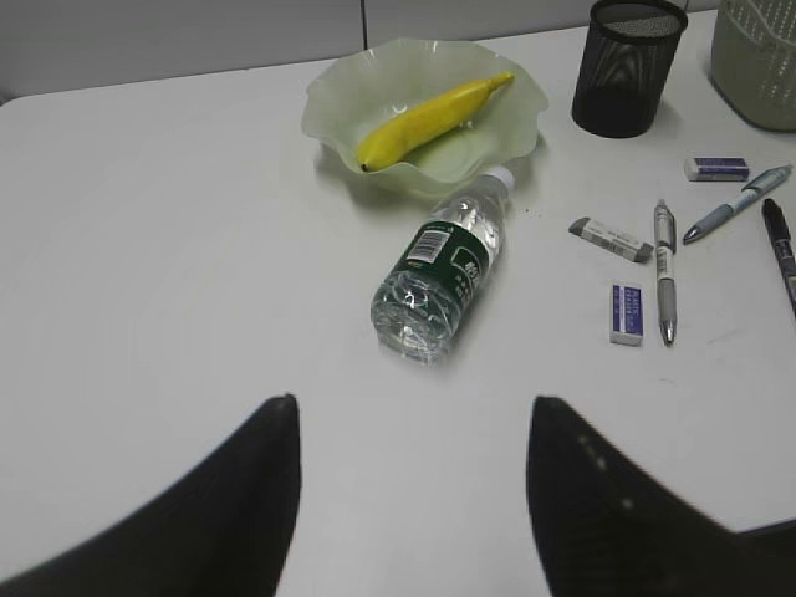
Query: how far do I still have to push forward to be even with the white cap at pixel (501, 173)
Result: 38.1 centimeters
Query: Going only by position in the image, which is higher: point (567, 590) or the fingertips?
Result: The fingertips
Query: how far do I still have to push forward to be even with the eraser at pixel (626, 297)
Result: 30.3 centimeters
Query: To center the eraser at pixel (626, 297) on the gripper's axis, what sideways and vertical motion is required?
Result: Right 15.7 centimeters / down 9.5 centimeters
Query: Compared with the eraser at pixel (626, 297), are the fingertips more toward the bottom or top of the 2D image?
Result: Bottom
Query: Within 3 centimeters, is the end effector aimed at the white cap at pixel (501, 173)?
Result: No
